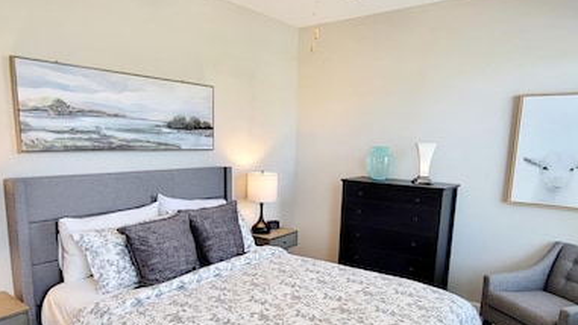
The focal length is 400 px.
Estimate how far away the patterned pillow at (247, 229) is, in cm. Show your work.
Opposite edges: (241, 211), (248, 252)
Actual size ~ 31.8 cm
Size in the image = sqrt((248 - 241)**2 + (252 - 211)**2) = 42 px
Depth = focal length * actual size / size in the image = 400 * 31.8 / 42 = 302.9 cm
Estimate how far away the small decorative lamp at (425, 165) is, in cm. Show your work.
Opposite edges: (426, 142), (422, 184)
Actual size ~ 36.8 cm
Size in the image = sqrt((426 - 422)**2 + (184 - 142)**2) = 42 px
Depth = focal length * actual size / size in the image = 400 * 36.8 / 42 = 350.5 cm
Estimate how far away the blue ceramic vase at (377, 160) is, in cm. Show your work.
Opposite edges: (379, 145), (379, 180)
Actual size ~ 32.7 cm
Size in the image = 180 - 145 = 35 px
Depth = focal length * actual size / size in the image = 400 * 32.7 / 35 = 373.7 cm
